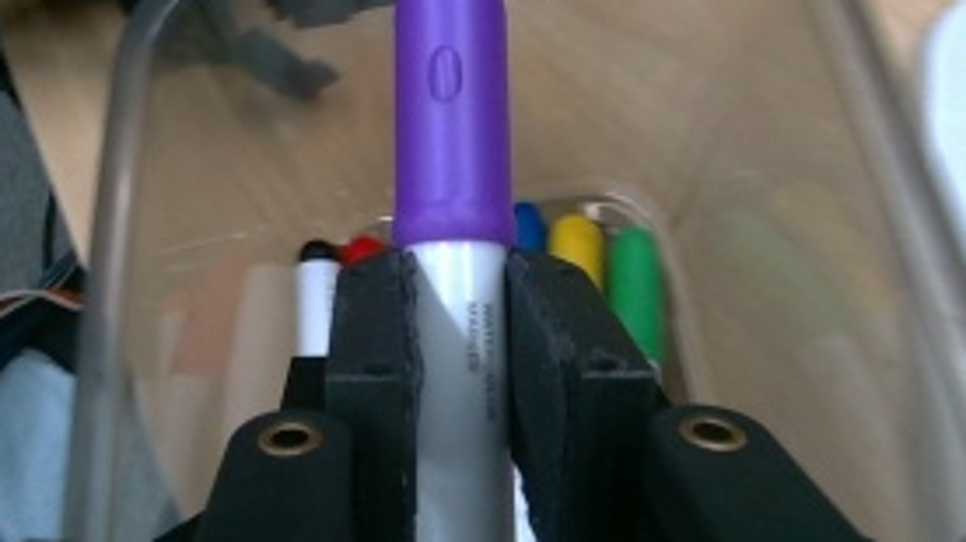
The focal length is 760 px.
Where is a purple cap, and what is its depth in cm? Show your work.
Pixel: (453, 103)
Opposite edges: (397, 87), (505, 87)
Apparent span = 505 − 397 = 108 px
True span ≈ 1.6 cm
Distance = focal length × true span / apparent span = 760 × 1.6 / 108 = 11.3 cm
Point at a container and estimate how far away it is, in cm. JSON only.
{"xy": [110, 190], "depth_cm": 16.8}
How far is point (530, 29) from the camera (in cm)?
21.8
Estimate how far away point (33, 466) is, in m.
0.33
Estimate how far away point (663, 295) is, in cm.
26.6
